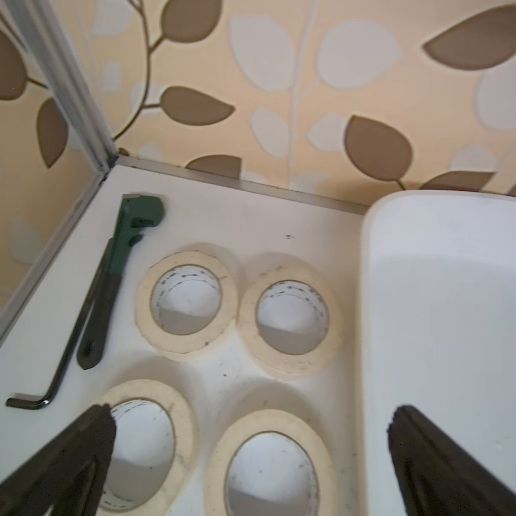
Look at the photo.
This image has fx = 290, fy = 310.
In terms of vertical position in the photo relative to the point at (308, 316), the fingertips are further down.
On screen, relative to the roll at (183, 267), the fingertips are lower.
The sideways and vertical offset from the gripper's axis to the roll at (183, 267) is 8.2 centimetres left and 7.9 centimetres down.
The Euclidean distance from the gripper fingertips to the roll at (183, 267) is 26.7 centimetres.
